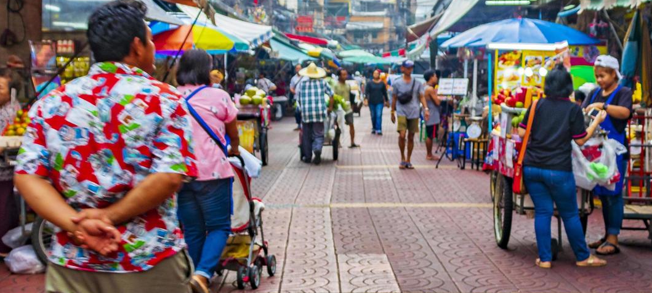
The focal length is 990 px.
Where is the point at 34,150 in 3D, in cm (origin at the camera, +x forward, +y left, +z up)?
(331, 95, -1)

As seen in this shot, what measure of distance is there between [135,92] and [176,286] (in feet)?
2.23

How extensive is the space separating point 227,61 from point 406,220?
1536cm

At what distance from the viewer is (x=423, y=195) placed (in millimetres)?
13280

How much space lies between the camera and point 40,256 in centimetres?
819

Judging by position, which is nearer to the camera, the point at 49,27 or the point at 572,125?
the point at 572,125

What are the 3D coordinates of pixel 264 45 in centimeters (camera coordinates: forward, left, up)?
(2395, 148, 244)

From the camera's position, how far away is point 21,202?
8778 mm

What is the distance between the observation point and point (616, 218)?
28.3ft

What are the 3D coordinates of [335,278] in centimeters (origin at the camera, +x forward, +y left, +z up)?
(775, -7, -103)

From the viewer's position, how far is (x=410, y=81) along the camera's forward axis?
18.3 meters

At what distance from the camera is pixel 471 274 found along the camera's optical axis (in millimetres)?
7868

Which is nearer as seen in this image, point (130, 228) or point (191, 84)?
point (130, 228)

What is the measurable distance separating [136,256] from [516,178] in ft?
19.0

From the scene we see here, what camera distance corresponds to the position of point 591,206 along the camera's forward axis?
9.18 meters

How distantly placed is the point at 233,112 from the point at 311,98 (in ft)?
33.9

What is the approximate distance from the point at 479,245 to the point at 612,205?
131 centimetres

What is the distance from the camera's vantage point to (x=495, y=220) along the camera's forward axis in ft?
30.3

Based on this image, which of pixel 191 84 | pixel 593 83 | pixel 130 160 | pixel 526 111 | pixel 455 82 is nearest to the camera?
pixel 130 160

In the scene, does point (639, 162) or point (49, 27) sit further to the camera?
point (49, 27)

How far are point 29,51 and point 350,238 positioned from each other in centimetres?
470

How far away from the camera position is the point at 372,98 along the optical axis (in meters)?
24.6

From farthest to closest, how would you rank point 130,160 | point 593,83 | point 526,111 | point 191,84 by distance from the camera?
point 593,83 → point 526,111 → point 191,84 → point 130,160
